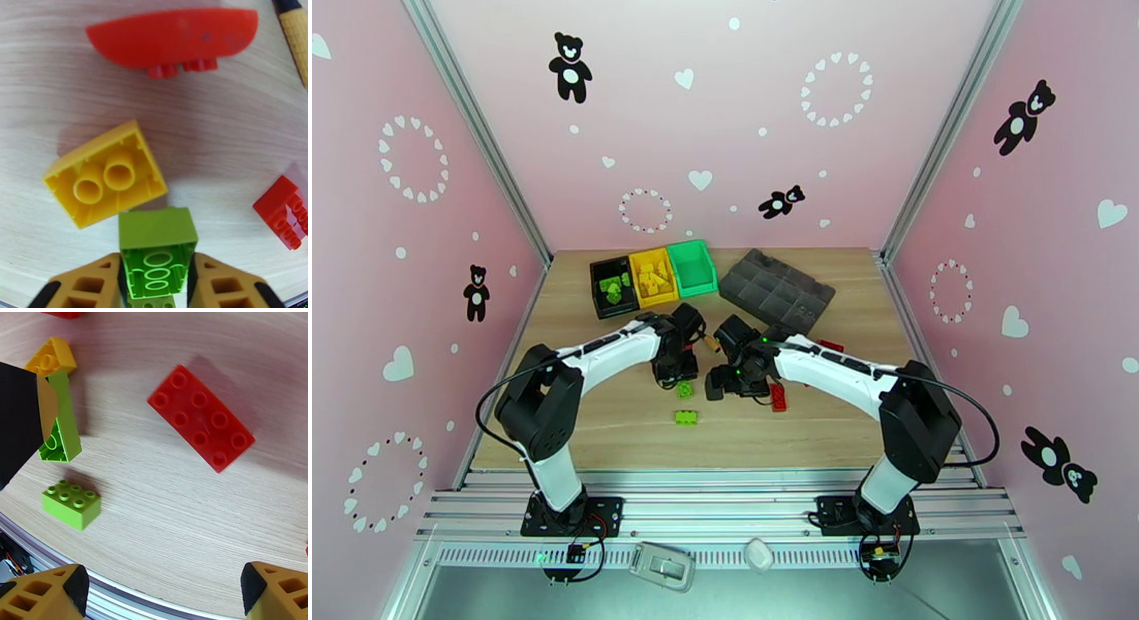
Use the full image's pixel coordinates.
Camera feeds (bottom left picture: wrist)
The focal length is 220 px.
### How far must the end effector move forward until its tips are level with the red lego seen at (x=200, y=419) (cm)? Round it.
roughly 6 centimetres

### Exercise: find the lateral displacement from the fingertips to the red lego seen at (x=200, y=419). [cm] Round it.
right by 2 centimetres

